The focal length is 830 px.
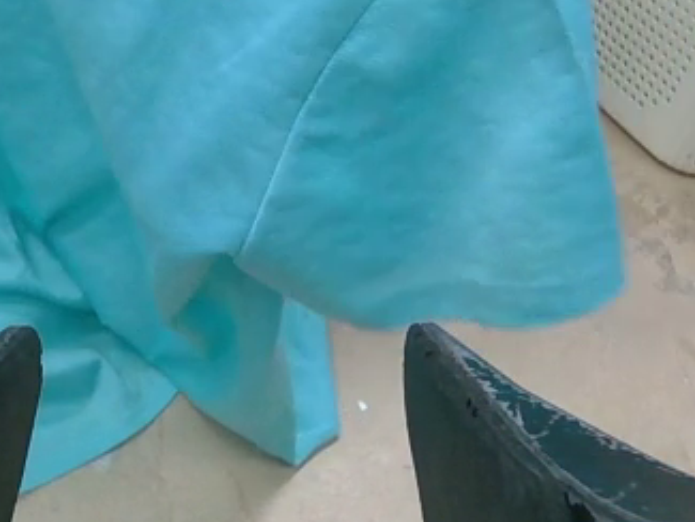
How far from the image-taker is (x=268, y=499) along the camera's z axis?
1.561 feet

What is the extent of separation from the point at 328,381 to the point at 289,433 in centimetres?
4.8

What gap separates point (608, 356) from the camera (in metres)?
0.587

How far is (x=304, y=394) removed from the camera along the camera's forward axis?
1.563 feet

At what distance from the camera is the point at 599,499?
3.02 inches

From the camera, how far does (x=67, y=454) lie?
18.32 inches

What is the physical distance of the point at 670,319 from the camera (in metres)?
0.618

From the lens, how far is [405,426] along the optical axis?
522 millimetres

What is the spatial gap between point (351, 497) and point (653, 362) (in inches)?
9.38

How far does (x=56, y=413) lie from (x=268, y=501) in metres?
0.131

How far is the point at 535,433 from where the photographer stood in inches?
3.83

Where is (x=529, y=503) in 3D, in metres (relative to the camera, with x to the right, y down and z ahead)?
(0.018, 0.024, 0.085)

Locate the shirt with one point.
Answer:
[152,3]

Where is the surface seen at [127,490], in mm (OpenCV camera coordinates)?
(-123, 128, 463)

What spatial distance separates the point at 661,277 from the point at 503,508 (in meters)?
0.593
